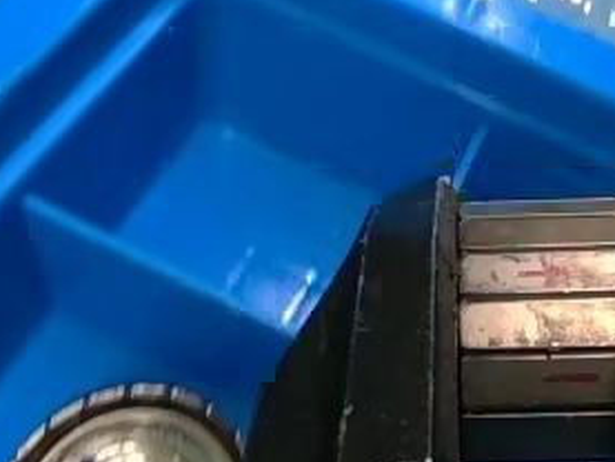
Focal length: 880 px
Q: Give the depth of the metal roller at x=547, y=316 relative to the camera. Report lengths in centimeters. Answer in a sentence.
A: Seen from the camera, the metal roller at x=547, y=316 lies at a depth of 8.2 centimeters.
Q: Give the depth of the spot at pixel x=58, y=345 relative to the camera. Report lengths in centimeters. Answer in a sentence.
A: Seen from the camera, the spot at pixel x=58, y=345 lies at a depth of 15.0 centimeters.
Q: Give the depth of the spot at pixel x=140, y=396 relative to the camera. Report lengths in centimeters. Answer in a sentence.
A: Seen from the camera, the spot at pixel x=140, y=396 lies at a depth of 12.0 centimeters.
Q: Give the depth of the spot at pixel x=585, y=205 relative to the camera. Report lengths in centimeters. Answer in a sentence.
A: Seen from the camera, the spot at pixel x=585, y=205 lies at a depth of 8.8 centimeters.
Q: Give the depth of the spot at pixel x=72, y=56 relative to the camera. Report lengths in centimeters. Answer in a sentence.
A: Seen from the camera, the spot at pixel x=72, y=56 lies at a depth of 12.6 centimeters.
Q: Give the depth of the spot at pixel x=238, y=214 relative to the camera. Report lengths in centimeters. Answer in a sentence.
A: Seen from the camera, the spot at pixel x=238, y=214 lies at a depth of 16.8 centimeters.
